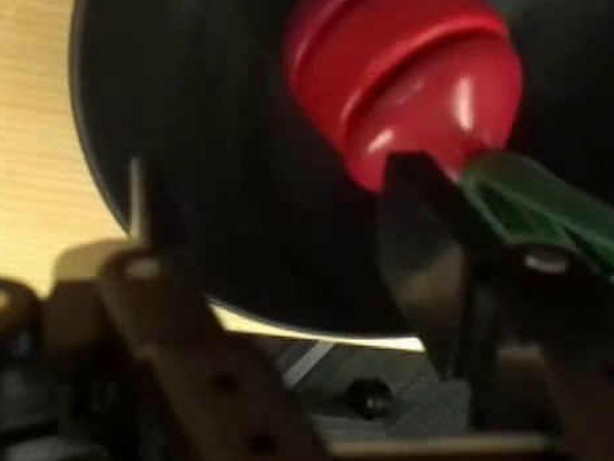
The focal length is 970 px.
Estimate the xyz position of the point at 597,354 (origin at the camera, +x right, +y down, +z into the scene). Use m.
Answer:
(0.029, 0.013, 0.106)

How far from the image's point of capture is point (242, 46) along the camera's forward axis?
0.26 metres

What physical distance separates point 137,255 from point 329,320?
5.30 inches

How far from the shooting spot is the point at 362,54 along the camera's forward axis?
0.742 feet

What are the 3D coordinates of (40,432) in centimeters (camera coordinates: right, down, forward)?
(-3.2, 2.4, 11.4)

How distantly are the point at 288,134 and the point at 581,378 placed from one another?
180mm

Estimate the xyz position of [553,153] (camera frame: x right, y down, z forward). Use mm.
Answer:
(71, -23, 301)

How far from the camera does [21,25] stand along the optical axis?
0.27m

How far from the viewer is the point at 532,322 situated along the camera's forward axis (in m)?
0.11

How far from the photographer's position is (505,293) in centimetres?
12.1

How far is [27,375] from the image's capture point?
0.361 feet

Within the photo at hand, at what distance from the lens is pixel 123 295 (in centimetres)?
11.5

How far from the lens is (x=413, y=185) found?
0.517 ft

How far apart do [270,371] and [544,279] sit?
43mm

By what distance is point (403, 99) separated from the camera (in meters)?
0.22
